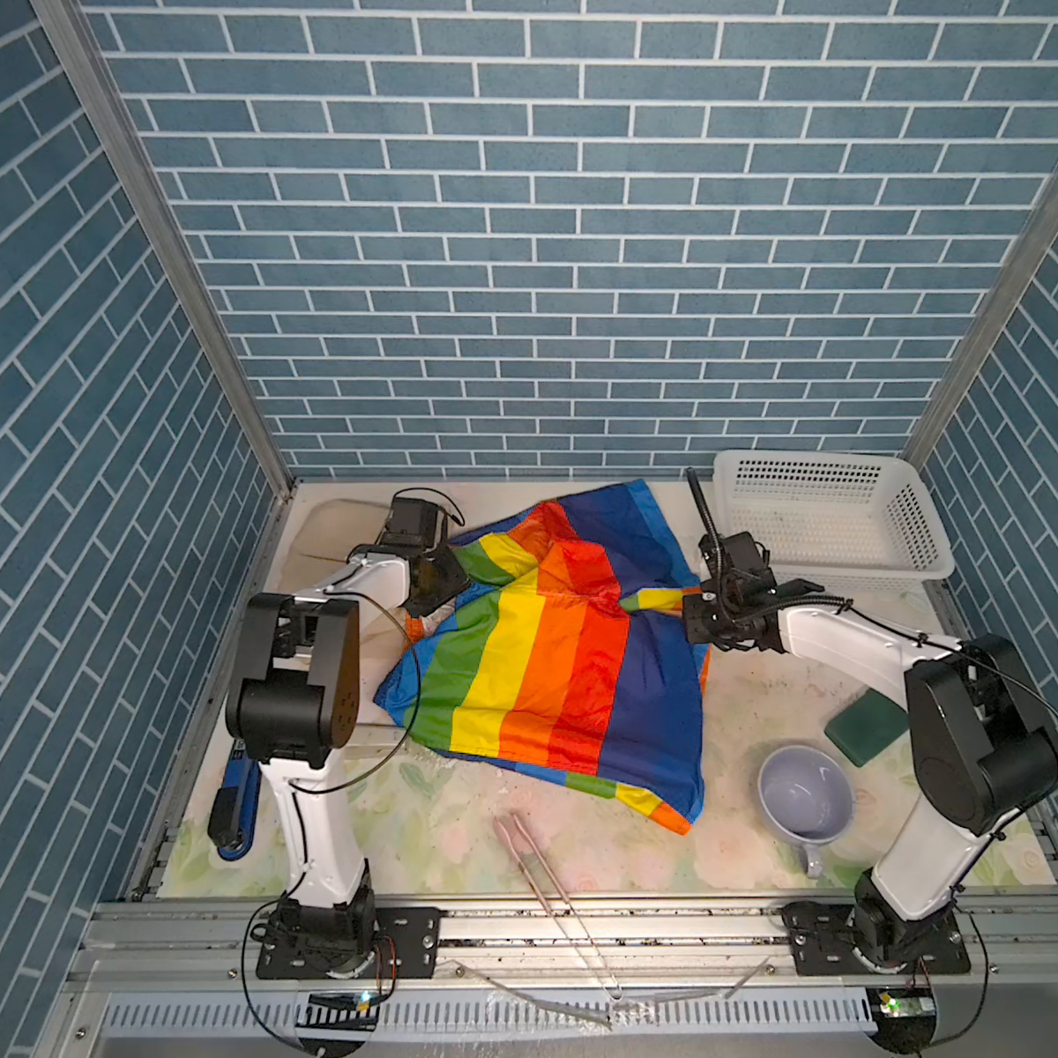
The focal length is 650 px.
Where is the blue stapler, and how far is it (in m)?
(233, 810), 0.800 m
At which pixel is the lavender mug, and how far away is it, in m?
(806, 793), 0.861 m
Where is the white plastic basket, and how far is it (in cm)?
(847, 519), 119.4 cm
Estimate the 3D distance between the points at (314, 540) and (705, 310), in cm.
75.5
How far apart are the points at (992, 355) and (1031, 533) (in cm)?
30.1
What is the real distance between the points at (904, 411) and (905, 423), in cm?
4.0
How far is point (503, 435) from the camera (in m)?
1.21
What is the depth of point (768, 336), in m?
1.04
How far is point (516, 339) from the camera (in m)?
1.05
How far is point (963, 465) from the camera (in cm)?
110.3
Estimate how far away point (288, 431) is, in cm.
119.3
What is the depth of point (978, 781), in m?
0.48
